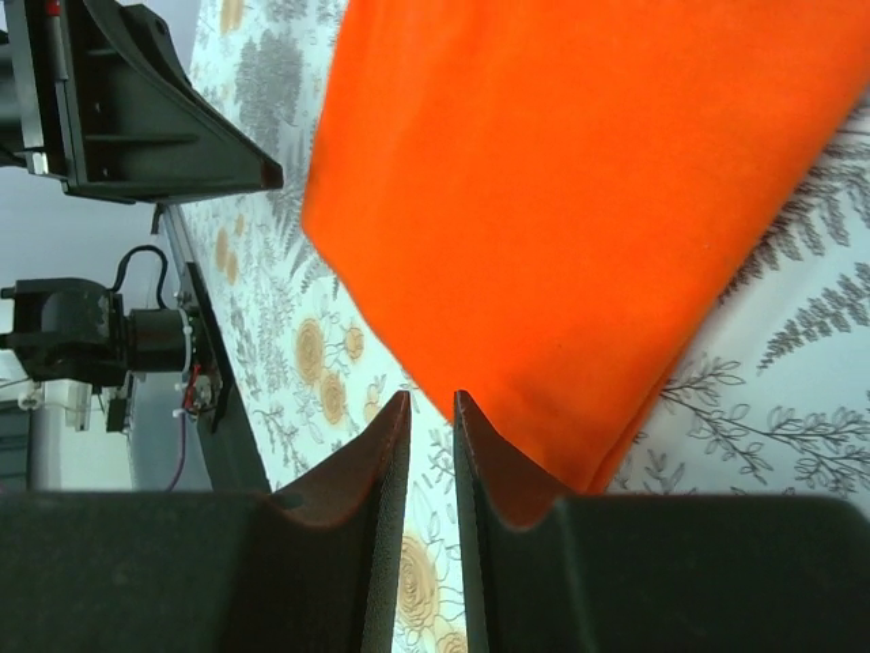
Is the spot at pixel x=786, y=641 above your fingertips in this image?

No

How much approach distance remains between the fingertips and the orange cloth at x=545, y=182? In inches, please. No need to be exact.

About 2 inches

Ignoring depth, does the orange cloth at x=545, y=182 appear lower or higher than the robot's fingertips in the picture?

Higher

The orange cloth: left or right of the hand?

Right

